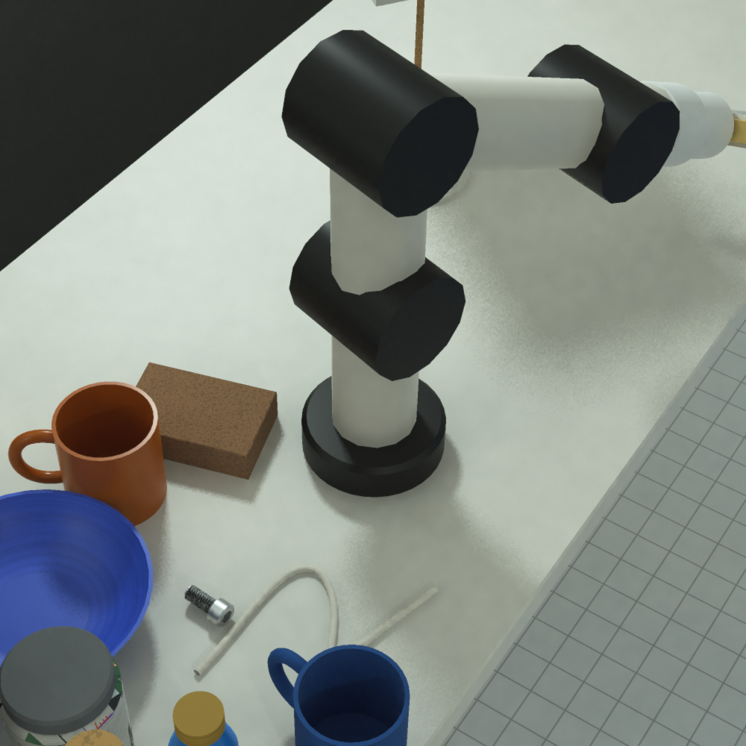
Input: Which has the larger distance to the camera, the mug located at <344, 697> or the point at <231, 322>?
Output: the point at <231, 322>
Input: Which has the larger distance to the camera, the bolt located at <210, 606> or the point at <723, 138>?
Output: the point at <723, 138>
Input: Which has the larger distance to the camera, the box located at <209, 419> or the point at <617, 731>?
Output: the point at <617, 731>
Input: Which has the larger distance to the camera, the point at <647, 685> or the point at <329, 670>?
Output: the point at <647, 685>
